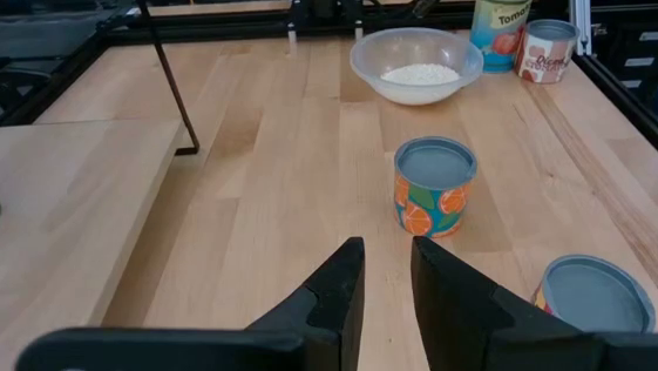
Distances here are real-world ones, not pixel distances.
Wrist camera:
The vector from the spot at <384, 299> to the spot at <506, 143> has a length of 23 centimetres.
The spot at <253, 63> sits 56 centimetres from the camera.
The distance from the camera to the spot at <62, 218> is 30 centimetres.
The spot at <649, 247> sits 29 centimetres from the camera.
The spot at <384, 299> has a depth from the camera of 28 centimetres.
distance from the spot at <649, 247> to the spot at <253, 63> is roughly 51 centimetres
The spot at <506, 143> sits 39 centimetres from the camera.
